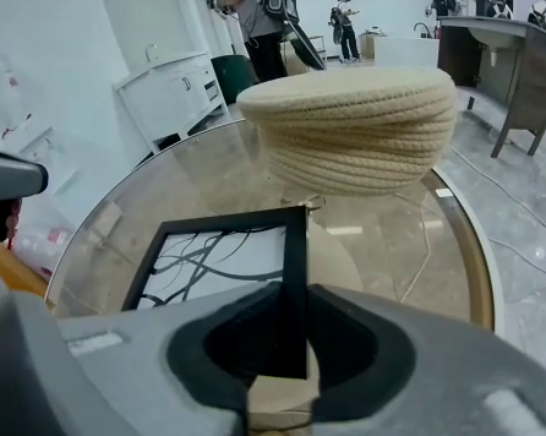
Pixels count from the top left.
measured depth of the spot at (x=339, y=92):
10 cm
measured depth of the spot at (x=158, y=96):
122 cm
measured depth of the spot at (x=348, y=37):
285 cm
